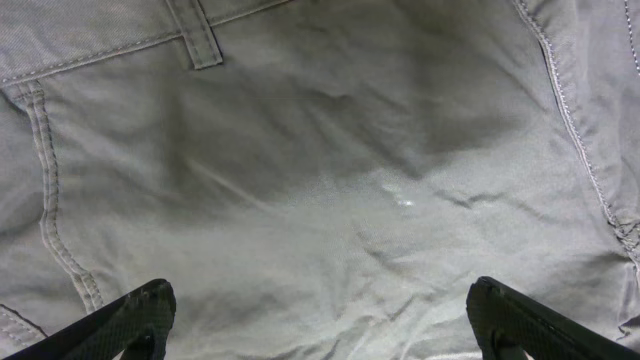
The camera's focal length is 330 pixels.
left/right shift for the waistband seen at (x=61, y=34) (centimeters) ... 9.7 to the left
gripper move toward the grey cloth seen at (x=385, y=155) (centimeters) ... 3.0 to the right, then 1.6 up, then 7.1 forward
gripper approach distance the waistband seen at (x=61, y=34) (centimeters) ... 6.0
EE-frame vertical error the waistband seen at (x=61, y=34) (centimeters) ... 6.8 up
